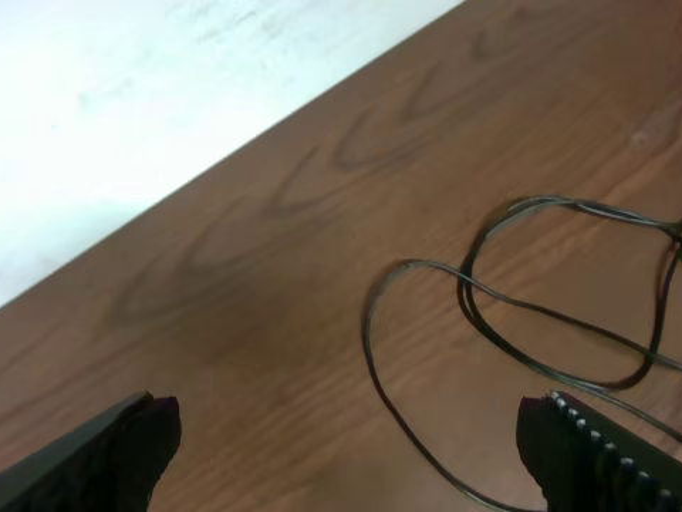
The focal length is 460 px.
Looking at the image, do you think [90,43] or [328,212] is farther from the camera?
[328,212]

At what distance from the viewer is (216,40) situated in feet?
1.484

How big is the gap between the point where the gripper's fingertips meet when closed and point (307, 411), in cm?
32.7

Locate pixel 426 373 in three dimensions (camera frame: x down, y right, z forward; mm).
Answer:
(103, 76, 405)

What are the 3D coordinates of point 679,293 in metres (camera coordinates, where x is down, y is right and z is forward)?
(0.034, 0.306, 0.406)

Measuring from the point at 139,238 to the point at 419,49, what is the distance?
42.1 cm

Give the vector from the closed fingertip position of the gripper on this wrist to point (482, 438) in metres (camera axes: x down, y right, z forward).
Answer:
(0.116, 0.115, 0.279)

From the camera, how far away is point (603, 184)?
1.536 ft

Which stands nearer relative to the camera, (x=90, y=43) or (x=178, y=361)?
(x=90, y=43)

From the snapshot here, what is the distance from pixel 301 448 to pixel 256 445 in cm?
4.0

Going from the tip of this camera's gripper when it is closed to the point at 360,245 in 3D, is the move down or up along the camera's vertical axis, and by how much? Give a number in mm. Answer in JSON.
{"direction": "up", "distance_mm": 45}

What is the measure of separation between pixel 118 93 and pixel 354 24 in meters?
0.280

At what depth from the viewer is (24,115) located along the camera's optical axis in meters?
0.391

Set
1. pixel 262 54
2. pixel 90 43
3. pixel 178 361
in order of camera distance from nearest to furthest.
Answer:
pixel 90 43, pixel 178 361, pixel 262 54

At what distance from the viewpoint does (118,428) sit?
0.079 meters

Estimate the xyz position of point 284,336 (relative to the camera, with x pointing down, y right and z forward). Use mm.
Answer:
(76, -53, 441)

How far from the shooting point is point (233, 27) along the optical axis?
454 millimetres

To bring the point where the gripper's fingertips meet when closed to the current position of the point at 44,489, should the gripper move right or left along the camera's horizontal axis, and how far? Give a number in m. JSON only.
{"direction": "left", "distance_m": 0.040}

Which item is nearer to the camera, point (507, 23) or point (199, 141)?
point (199, 141)

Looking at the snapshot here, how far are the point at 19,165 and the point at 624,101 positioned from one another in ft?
2.052

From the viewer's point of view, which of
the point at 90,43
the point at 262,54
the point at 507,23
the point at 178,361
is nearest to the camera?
the point at 90,43

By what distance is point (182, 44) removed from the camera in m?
0.434

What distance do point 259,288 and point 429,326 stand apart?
6.82 inches

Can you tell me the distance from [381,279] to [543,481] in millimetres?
364

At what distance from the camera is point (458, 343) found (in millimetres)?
414

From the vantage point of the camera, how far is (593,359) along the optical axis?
0.391 meters

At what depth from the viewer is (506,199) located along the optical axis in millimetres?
476
